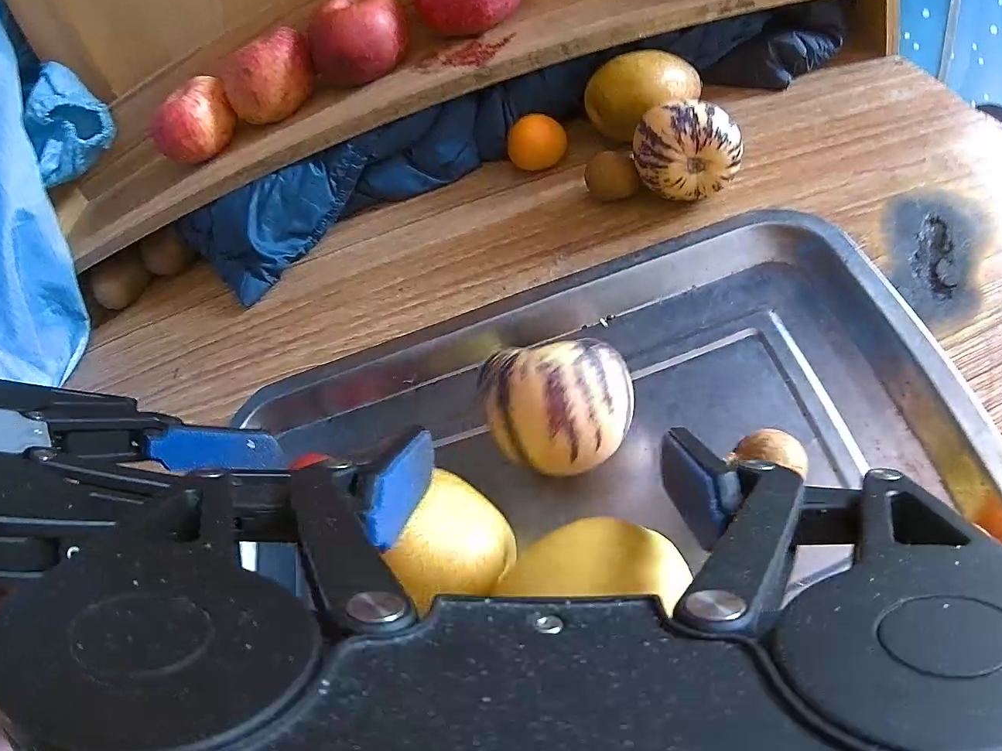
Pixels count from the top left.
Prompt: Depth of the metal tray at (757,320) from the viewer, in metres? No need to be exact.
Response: 0.23

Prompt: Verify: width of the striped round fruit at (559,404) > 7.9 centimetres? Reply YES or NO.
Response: NO

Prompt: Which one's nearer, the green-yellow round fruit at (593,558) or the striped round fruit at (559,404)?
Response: green-yellow round fruit

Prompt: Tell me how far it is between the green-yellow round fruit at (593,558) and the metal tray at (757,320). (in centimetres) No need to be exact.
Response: 13

